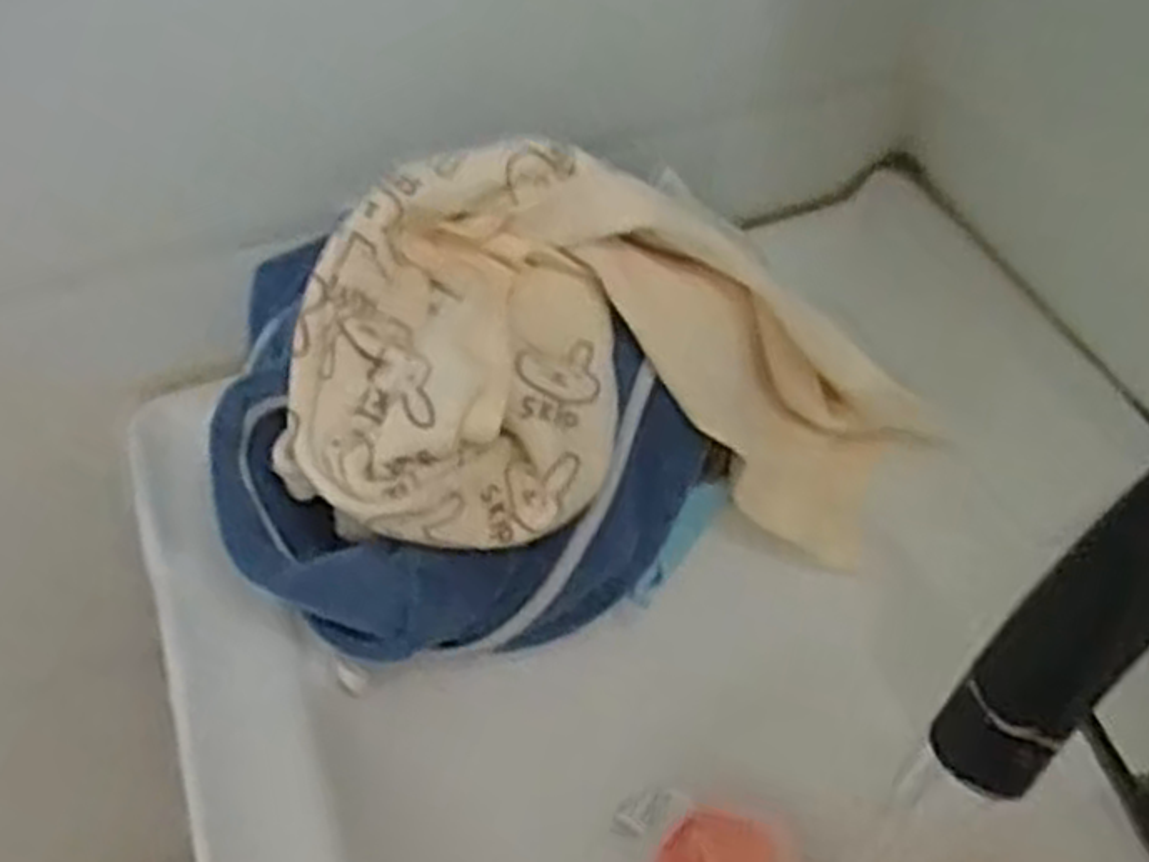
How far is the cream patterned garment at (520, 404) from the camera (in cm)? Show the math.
Edge pixels: (288, 387), (926, 416)
Actual size ≈ 29.4 cm
Size in the image = √((926 - 288)² + (416 - 387)²) = 639 px
Focal length ≈ 1240 px
Distance from the camera = focal length × actual size / size in the image = 1240 × 29.4 / 639 = 57.1 cm
